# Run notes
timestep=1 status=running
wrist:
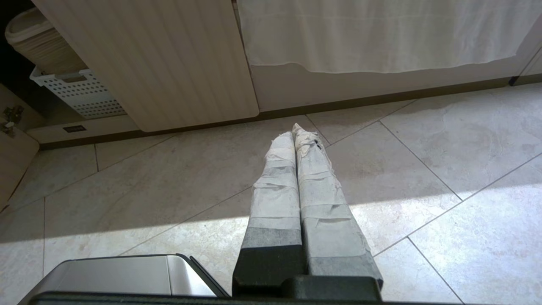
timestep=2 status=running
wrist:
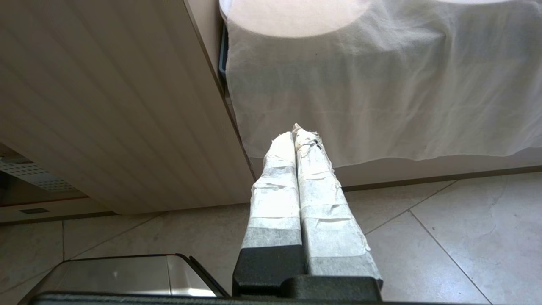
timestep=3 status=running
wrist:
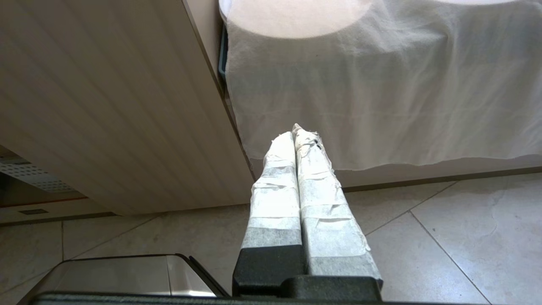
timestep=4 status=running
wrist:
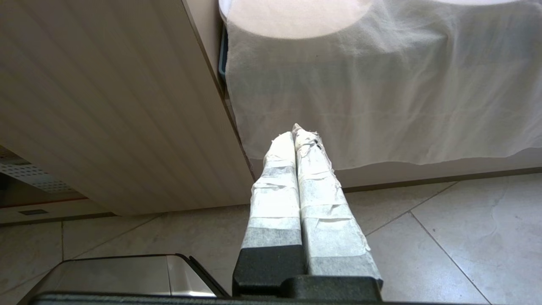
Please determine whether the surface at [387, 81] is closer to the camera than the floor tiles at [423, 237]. yes
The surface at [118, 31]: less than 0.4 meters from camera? yes
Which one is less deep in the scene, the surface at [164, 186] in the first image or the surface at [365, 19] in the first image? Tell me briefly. Going with the surface at [365, 19] in the first image.
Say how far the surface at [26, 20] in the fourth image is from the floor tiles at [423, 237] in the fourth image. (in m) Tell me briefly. About 0.813 meters apart.
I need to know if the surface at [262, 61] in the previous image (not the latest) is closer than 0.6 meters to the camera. yes
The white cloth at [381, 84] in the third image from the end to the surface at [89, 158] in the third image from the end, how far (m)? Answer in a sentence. I'd say 0.553 meters.
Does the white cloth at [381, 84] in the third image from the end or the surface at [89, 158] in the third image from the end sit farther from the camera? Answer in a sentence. I think the surface at [89, 158] in the third image from the end.
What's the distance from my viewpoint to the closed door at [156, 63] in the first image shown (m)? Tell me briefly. 0.713 meters.
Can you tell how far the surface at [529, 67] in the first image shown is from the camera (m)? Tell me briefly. 0.811 meters, roughly.
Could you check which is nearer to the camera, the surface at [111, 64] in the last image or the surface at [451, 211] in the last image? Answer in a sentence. The surface at [111, 64] in the last image is closer to the camera.
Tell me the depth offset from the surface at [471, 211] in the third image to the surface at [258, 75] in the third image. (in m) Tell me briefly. Just about -0.273 meters.
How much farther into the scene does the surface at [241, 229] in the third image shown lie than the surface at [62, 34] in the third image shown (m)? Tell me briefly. Just about 0.417 meters.
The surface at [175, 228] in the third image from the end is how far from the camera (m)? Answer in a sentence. The depth is 0.765 meters.
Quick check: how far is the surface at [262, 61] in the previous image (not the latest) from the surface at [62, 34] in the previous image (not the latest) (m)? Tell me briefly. Around 0.245 meters.
